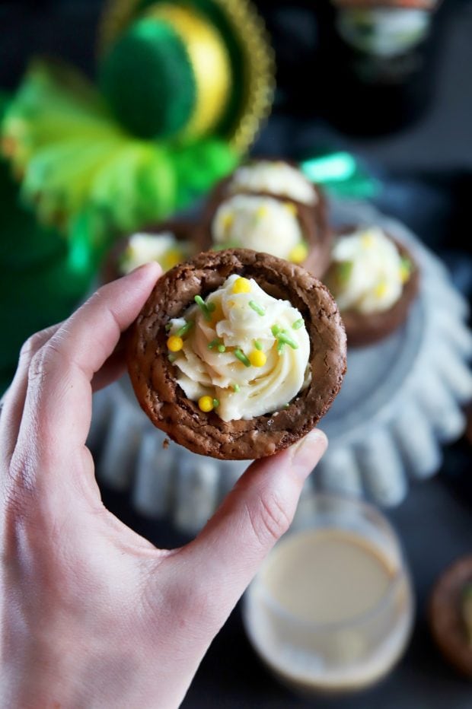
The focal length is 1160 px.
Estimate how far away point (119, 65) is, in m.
0.630
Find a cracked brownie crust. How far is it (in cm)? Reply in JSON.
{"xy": [209, 424], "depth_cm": 37.7}
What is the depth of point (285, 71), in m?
0.700
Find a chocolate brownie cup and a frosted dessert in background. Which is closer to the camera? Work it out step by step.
Chocolate brownie cup: pixel (237, 354), depth ≈ 37.0 cm
Frosted dessert in background: pixel (270, 214), depth ≈ 52.4 cm
Depths: 37.0 < 52.4
Answer: chocolate brownie cup
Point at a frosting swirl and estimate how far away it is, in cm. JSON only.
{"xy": [240, 351], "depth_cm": 37.2}
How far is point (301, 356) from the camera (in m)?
0.374
